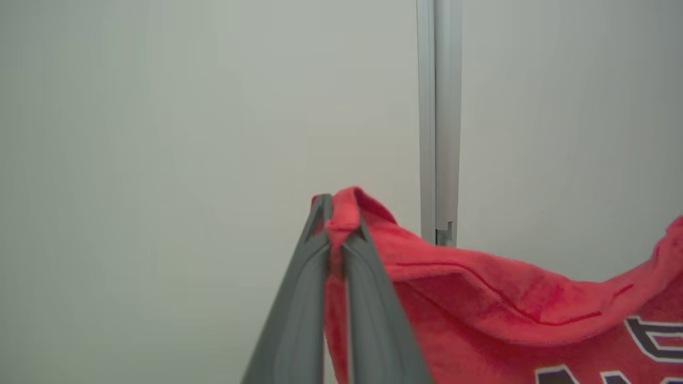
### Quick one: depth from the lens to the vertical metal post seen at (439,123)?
39.7 cm

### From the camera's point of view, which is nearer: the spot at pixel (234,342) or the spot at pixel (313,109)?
the spot at pixel (313,109)

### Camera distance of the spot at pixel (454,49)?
37.6 cm

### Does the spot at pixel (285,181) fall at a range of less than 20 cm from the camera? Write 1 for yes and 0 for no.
0

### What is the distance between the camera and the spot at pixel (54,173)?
31.3 cm

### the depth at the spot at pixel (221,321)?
39.9 cm

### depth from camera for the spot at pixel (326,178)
38.0 cm

